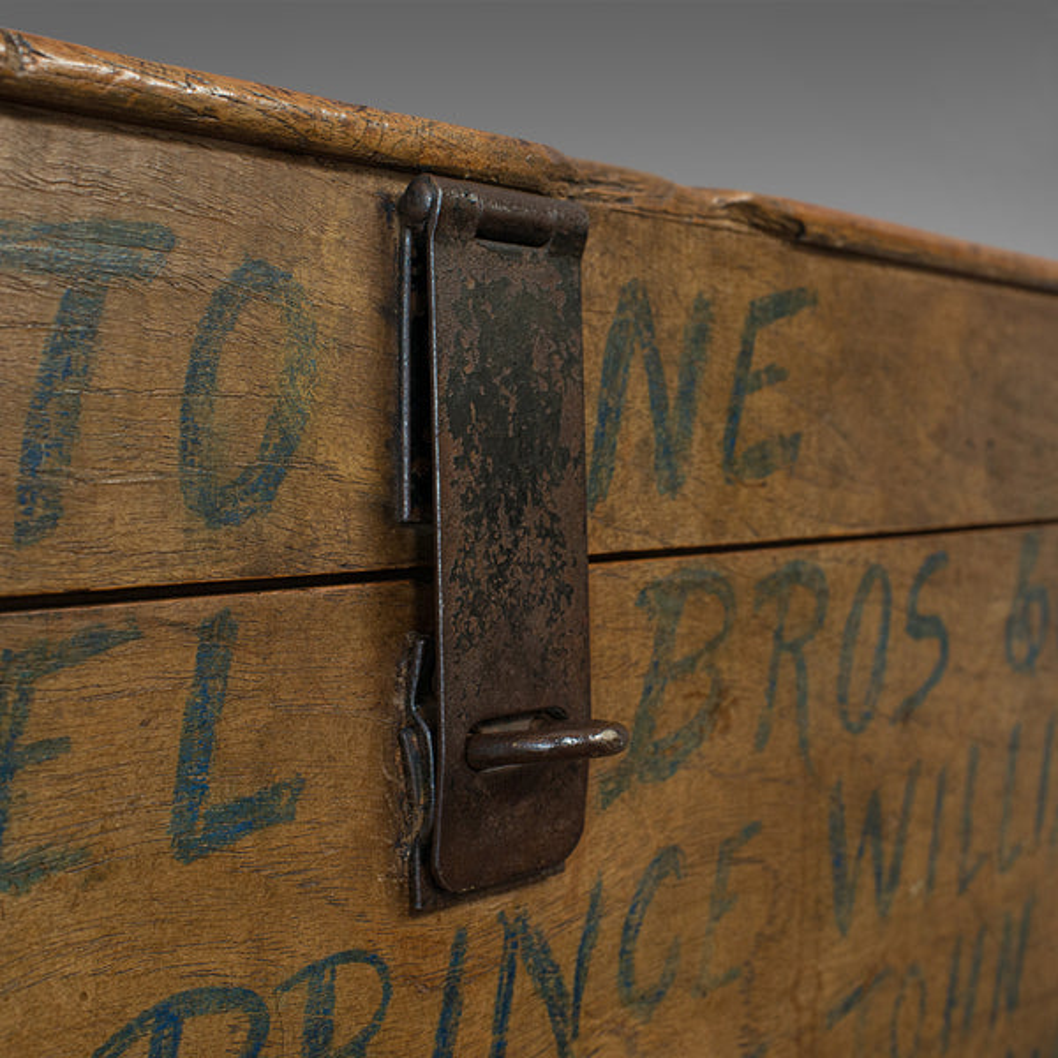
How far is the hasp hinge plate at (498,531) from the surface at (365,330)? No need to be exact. 4 cm
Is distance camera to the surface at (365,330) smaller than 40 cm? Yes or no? yes
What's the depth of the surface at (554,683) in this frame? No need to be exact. 31 cm
